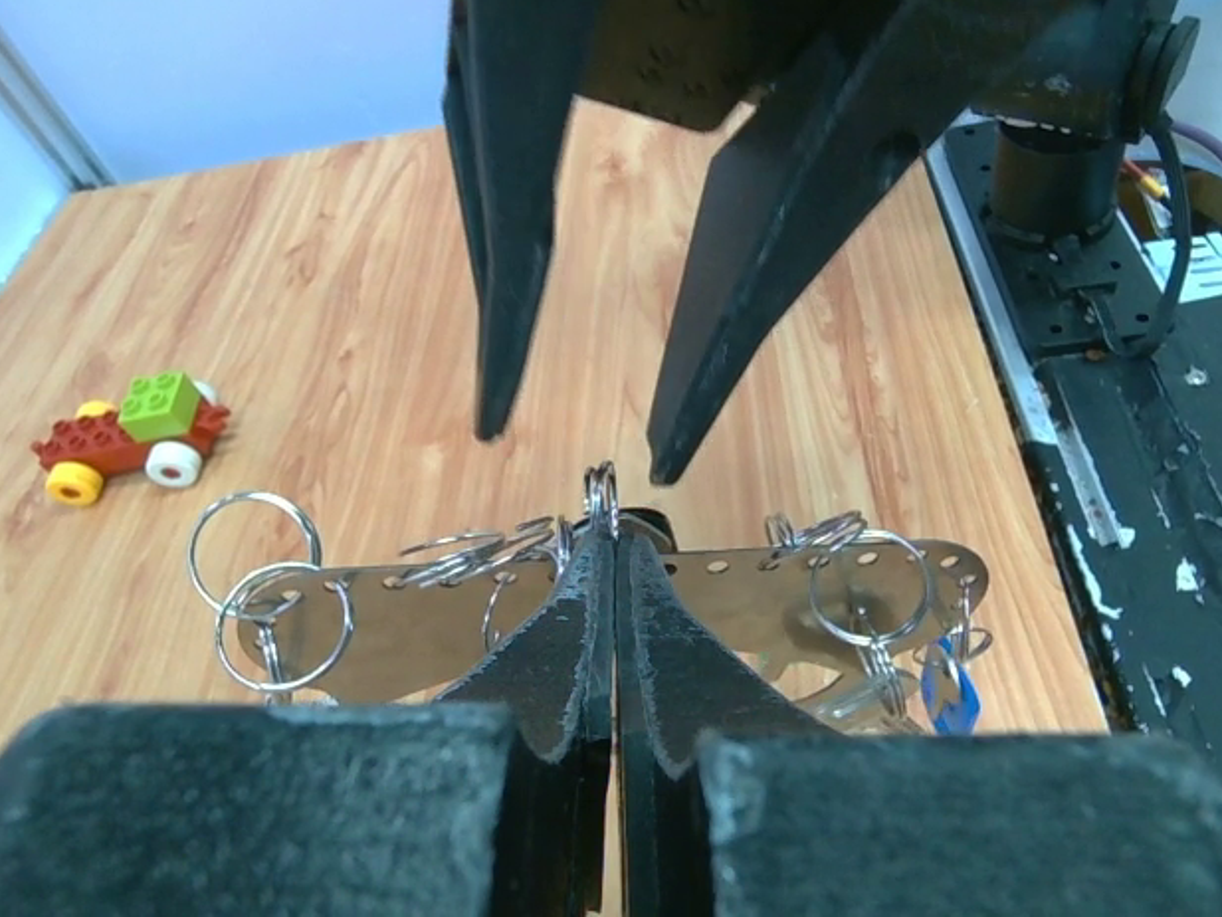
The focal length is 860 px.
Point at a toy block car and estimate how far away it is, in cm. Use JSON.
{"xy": [151, 432], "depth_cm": 47.6}
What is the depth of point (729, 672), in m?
0.088
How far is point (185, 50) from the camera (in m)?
0.726
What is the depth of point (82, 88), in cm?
75.1
